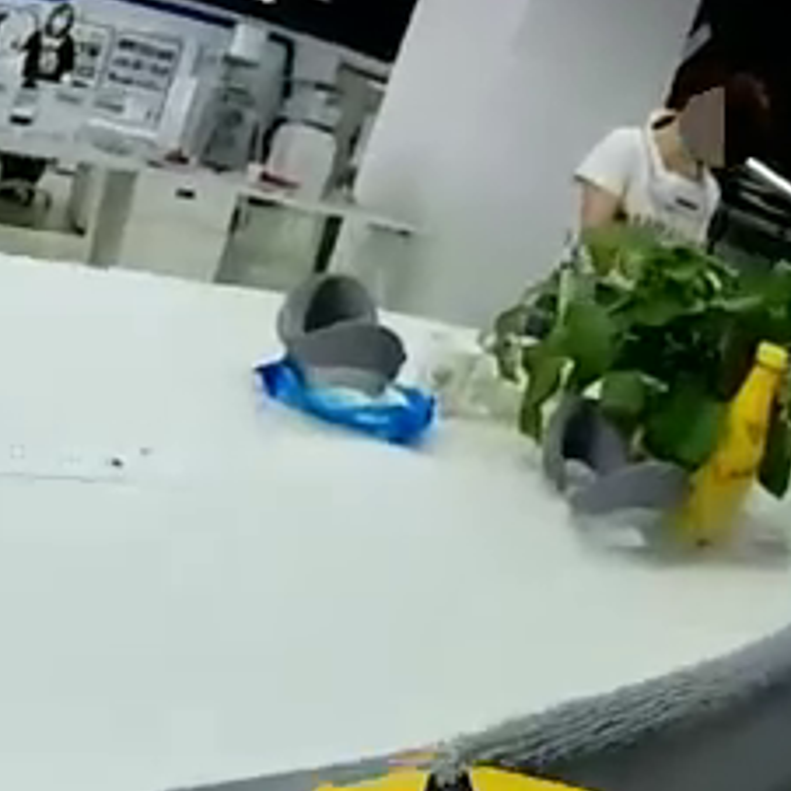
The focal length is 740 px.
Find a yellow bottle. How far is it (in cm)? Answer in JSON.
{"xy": [722, 484], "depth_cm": 67.9}
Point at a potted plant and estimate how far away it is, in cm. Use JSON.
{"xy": [645, 334], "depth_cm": 70.2}
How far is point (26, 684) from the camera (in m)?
0.27
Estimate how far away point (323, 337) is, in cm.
66.1
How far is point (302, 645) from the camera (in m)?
0.38
